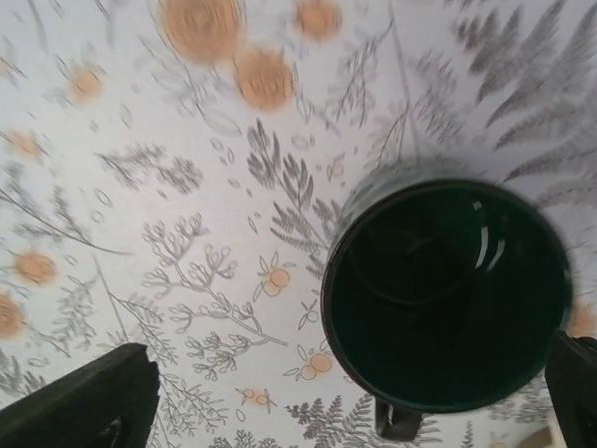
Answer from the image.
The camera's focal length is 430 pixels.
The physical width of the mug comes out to 8.6 centimeters.
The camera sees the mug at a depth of 23.2 centimeters.
